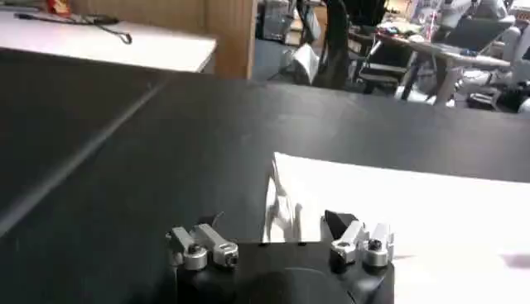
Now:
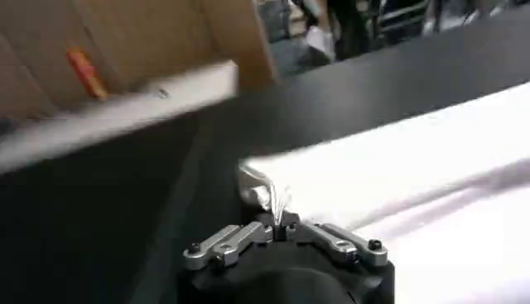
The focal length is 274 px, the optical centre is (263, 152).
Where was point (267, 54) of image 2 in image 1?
[249, 46]
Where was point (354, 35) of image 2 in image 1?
[336, 67]
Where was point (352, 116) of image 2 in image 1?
[291, 137]
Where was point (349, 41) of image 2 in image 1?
[332, 72]
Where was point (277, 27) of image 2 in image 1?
[273, 28]
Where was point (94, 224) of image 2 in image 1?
out of view
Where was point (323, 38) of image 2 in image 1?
[311, 58]
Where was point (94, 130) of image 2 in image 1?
[31, 41]
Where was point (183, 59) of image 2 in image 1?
[167, 15]
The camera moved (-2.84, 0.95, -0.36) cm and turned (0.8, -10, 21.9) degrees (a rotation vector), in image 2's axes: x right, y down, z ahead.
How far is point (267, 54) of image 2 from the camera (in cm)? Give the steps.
In image 1: (249, 46)
Lens distortion: small
With the camera's turn undone = (249, 46) rotated by (-0.8, 10, -21.9) degrees = (258, 55)
Shift in x = 258 - 267 = -9 px, too small to triangulate
Depth by eye ≈ 103.1 cm
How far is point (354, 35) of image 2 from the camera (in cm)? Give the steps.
In image 1: (336, 67)
Lens distortion: small
With the camera's turn undone = (336, 67) rotated by (-0.8, 10, -21.9) degrees = (349, 35)
Shift in x = 349 - 354 = -5 px, too small to triangulate
Depth by eye ≈ 157.1 cm
